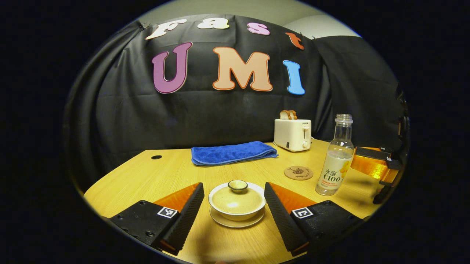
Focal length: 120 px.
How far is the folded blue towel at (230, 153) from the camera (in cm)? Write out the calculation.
Actual size: about 32.9 cm
Edges: (191, 157), (276, 149)
Size in pixels = sqrt((276 - 191)^2 + (157 - 149)^2) = 85 px
Depth = focal length * actual size / size in pixels = 120 * 32.9 / 85 = 46.4 cm
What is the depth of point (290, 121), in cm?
47.5
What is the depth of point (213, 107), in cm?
57.9
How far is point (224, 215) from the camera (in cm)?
12.1
